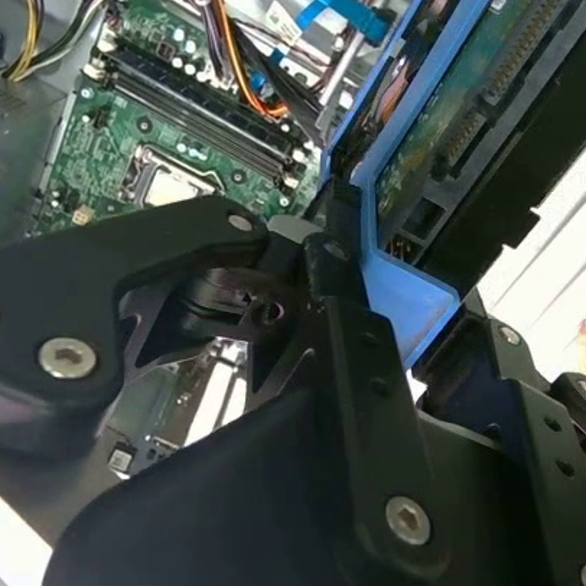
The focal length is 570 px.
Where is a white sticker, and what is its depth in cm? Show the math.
Location: (279, 19)
Edge pixels: (268, 9), (297, 38)
Apparent size = sqrt((297 - 268)^2 + (38 - 9)^2) = 41 px
Physical size ≈ 2.5 cm
Depth = focal length * physical size / apparent size = 570 * 2.5 / 41 = 34.8 cm
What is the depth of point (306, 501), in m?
0.07
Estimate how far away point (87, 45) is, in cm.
39.3
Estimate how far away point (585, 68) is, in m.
0.11
